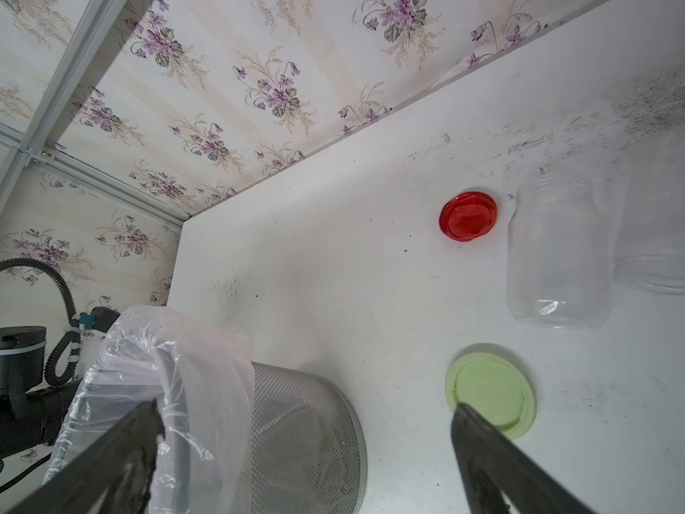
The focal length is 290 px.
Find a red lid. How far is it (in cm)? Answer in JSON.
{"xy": [469, 213], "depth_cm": 37.2}
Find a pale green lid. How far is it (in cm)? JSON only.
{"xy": [486, 382], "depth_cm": 30.8}
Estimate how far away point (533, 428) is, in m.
0.277
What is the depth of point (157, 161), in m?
0.715
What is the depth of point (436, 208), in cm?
40.6
